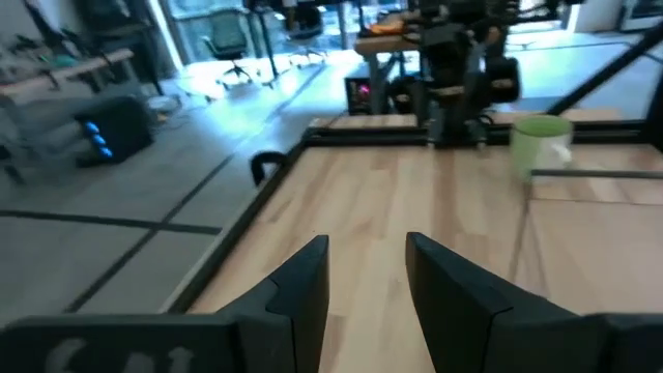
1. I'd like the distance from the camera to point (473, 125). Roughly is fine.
I'd say 0.8 m.
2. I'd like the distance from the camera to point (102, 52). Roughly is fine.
I'd say 3.1 m.
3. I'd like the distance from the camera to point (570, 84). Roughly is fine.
I'd say 3.0 m.
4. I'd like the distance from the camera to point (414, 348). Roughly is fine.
I'd say 0.4 m.
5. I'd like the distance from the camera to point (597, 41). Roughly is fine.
I'd say 3.9 m.
